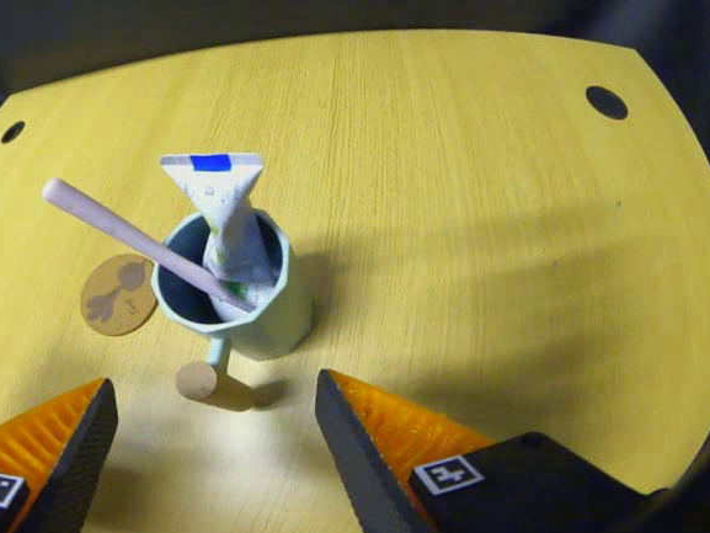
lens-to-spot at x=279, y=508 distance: 0.221 meters
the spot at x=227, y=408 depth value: 0.205 meters
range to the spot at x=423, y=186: 0.326 meters
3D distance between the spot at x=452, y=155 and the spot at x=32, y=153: 0.565 meters
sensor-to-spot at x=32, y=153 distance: 0.411 meters
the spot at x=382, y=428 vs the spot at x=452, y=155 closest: The spot at x=382, y=428
